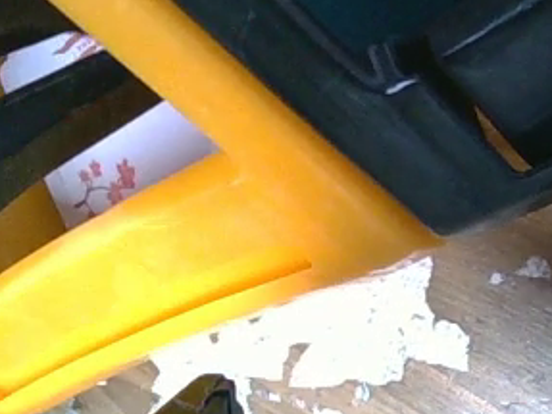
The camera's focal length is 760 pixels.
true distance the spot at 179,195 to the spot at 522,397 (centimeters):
6
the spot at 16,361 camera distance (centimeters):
15
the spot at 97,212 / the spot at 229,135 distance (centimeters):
10
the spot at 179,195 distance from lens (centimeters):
11
